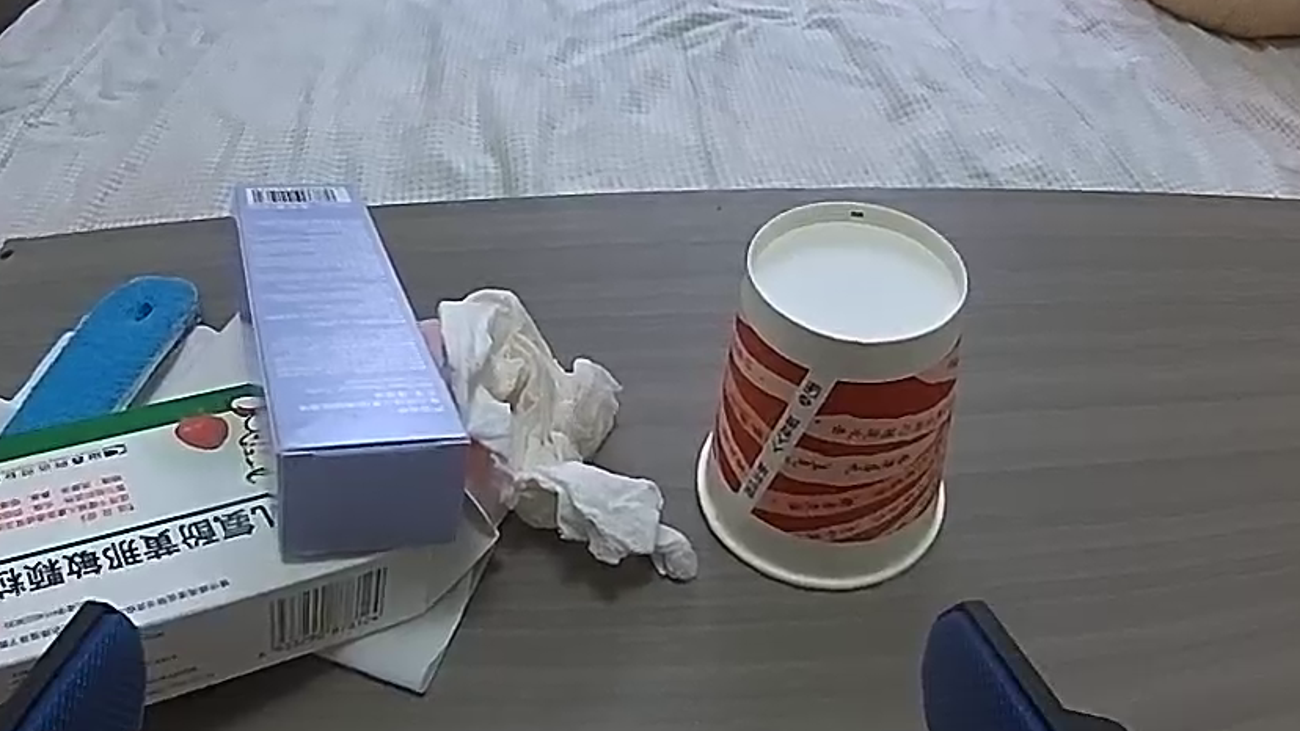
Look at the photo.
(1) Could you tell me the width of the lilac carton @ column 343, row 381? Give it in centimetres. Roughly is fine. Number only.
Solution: 4
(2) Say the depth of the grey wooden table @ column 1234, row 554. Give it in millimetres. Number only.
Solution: 230
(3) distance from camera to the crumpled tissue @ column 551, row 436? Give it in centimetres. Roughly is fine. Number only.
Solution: 27
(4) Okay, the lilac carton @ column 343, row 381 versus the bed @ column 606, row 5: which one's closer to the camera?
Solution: lilac carton
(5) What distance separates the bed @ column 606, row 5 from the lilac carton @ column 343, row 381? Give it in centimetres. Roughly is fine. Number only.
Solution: 62
